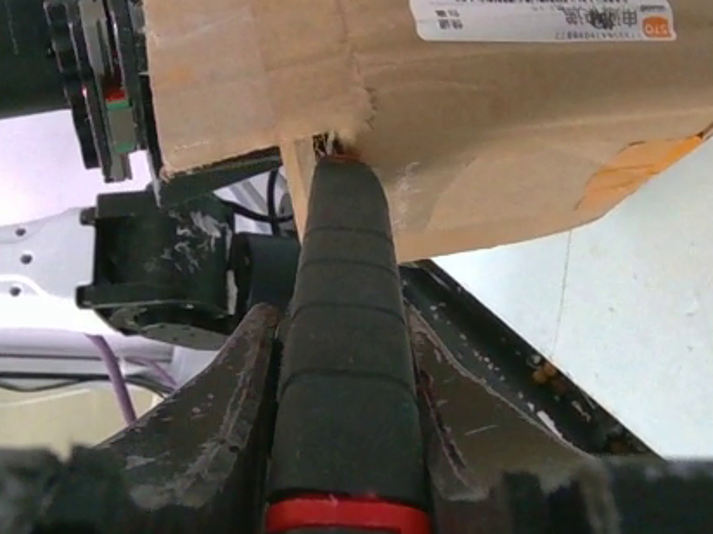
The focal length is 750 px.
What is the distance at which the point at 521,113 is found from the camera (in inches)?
7.28

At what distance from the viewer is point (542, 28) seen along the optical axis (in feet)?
0.614

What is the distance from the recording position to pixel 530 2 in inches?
7.44

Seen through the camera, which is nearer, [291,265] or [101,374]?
[291,265]

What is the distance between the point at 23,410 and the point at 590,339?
0.661m

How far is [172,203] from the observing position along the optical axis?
0.293 m

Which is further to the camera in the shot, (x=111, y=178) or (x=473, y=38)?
(x=111, y=178)

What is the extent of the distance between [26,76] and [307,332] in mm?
166

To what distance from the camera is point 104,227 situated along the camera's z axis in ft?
1.324

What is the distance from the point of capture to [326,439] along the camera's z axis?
3.55 inches

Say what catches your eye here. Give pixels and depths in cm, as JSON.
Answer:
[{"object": "red-and-black utility knife", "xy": [348, 391], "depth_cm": 9.8}]

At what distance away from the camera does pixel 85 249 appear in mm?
399

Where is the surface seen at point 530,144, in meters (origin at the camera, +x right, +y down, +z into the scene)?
(0.045, -0.032, 0.193)

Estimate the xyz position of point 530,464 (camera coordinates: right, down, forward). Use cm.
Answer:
(1.8, 2.0, 7.7)

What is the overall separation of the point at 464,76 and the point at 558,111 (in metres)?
0.027

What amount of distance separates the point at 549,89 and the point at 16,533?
0.564 ft

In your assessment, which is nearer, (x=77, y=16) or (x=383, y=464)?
(x=383, y=464)

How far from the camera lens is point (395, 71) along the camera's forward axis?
0.575 feet
